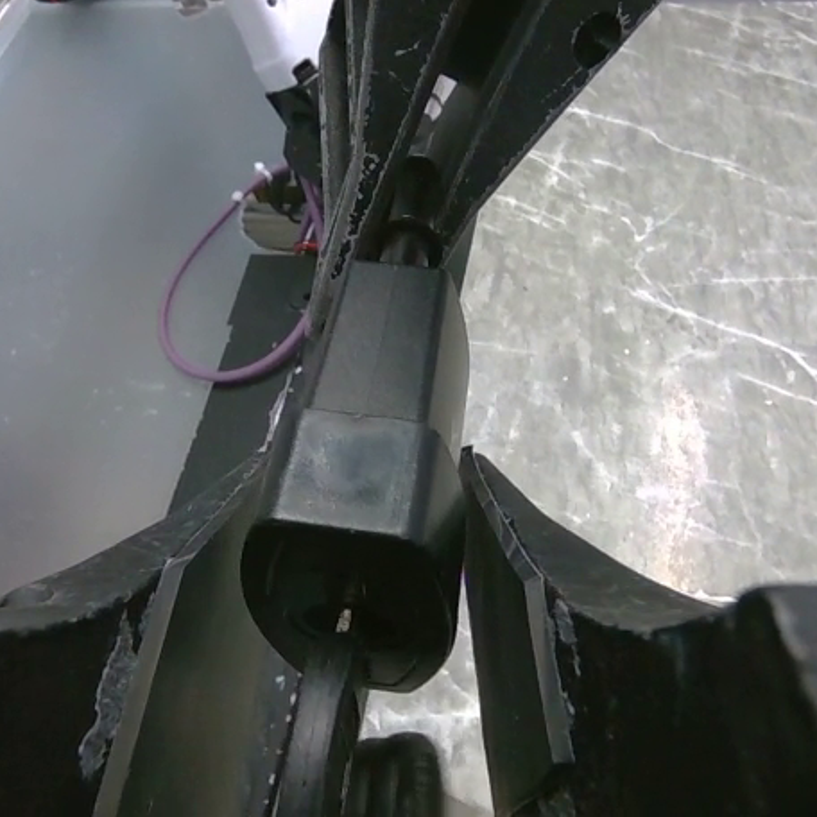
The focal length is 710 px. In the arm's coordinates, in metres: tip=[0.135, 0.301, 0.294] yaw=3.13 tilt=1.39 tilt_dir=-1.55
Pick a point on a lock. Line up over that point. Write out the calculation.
Lock: pixel (353, 550)
Spot straight below the gripper: (469, 660)
Gap right in the image ≈ 0.011 m (as if seen from straight overhead; perspective puts the point's pixel left of the landing spot)
Gap up in the image ≈ -0.036 m (as if seen from straight overhead; perspective puts the point's pixel above the landing spot)
Image right, in the arm's axes = (cos(yaw), sin(yaw)) = (cos(3.13), sin(3.13)) = (-1.000, 0.012)
Image up, in the arm's axes = (-sin(yaw), cos(yaw)) = (-0.012, -1.000)
Move = gap right × image right + gap up × image up = 0.011 × (-1.000, 0.012) + (-0.036) × (-0.012, -1.000) = (-0.011, 0.036) m
New position = tip + move = (0.135, 0.301) + (-0.011, 0.036) = (0.124, 0.337) m
Length of the move = √((-0.011)² + 0.036²) = 0.038 m
Lined up before moving (within 0.02 m)? 0.038 ≥ 0.02, so no
